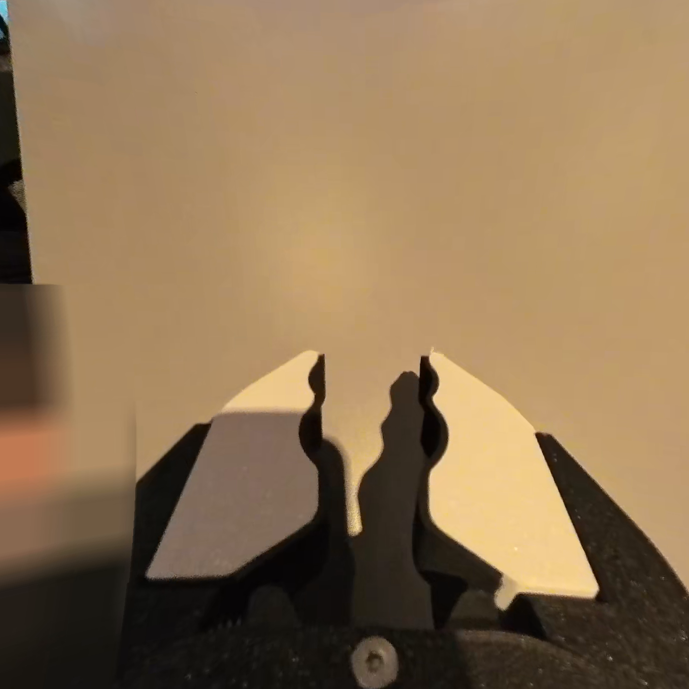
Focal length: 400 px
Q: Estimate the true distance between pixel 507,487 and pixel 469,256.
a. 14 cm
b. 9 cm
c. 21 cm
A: a.
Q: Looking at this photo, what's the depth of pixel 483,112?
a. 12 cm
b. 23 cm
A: b.
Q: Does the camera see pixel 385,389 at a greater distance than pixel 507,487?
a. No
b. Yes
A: b.
